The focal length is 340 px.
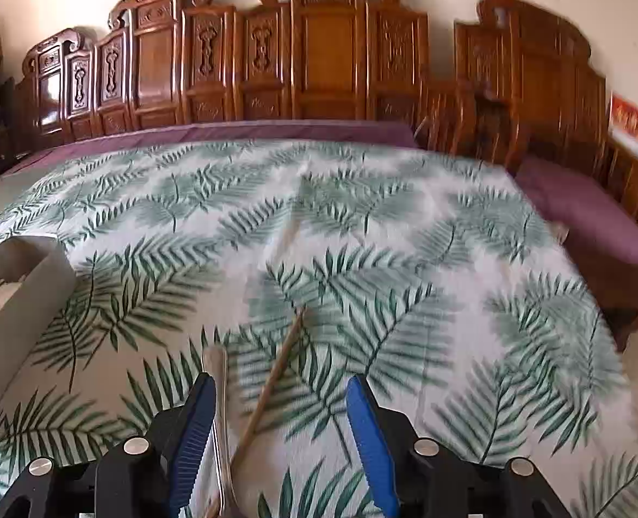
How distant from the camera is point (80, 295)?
0.859 ft

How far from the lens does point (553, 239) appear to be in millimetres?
368

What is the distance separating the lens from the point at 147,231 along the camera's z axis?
348 mm

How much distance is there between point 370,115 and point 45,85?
1635 mm

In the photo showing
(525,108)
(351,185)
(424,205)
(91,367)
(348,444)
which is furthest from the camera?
(525,108)

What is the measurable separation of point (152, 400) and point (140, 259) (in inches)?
6.69

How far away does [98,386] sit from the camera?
7.41 inches

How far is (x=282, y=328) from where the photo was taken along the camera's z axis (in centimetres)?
24.2

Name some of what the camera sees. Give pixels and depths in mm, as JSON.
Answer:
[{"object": "grey tray", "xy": [11, 336], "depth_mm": 182}, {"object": "leaf cloth", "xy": [338, 238], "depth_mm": 338}, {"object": "fork", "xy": [223, 469], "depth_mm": 154}]

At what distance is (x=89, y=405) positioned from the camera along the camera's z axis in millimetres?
175

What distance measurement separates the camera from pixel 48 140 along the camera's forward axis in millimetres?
1267

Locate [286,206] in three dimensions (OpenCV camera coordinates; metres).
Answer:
(-0.037, -0.062, 0.388)

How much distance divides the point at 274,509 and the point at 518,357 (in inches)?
8.15

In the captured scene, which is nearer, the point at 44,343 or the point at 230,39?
the point at 44,343

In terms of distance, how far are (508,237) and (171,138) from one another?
1055 mm

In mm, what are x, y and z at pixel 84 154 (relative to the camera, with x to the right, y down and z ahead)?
(-897, -448, 1035)

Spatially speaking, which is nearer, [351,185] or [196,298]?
[196,298]

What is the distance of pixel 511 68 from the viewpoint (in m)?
0.937
